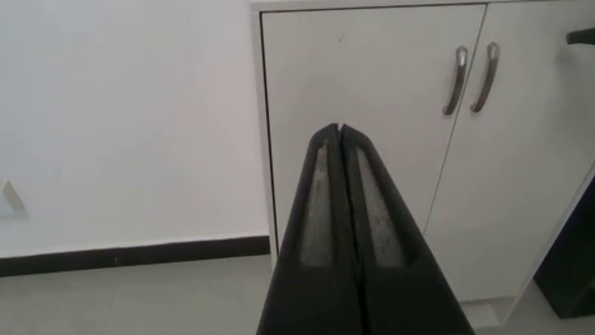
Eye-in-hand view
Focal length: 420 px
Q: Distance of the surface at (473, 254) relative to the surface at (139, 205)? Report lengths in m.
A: 0.670
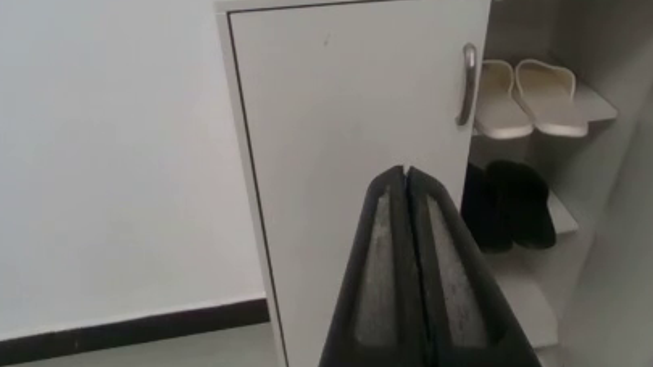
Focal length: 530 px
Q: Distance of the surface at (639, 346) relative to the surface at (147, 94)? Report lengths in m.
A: 0.745
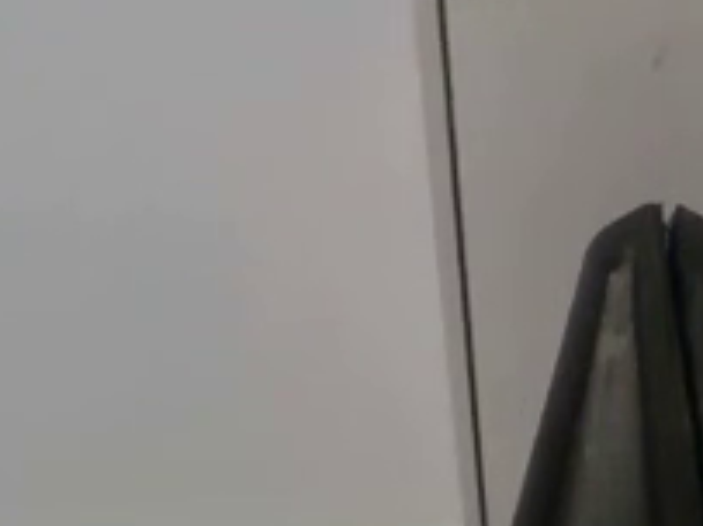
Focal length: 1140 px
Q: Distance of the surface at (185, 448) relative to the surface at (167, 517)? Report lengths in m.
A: 0.088
